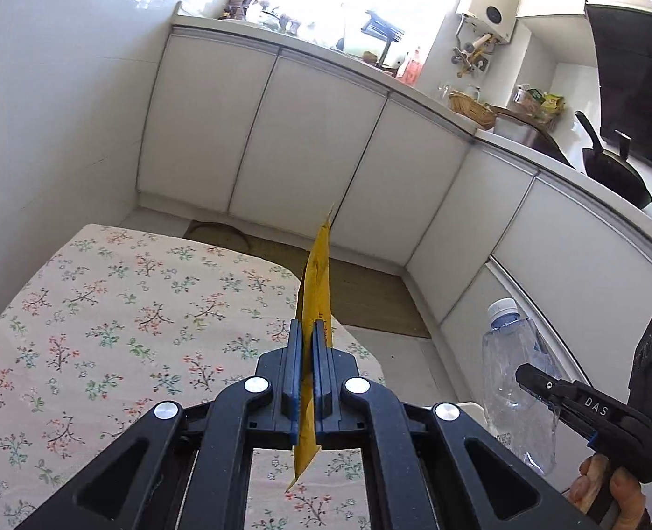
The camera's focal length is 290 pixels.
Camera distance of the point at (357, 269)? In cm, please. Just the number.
127.4
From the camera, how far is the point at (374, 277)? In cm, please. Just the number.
127.3
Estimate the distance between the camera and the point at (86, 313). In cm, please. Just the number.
30.0
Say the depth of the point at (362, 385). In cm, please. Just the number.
8.1
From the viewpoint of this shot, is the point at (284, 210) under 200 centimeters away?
Yep.
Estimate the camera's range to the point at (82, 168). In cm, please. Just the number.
52.0
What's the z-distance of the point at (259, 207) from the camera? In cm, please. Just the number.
106.3
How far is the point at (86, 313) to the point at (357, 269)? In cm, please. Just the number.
108.6
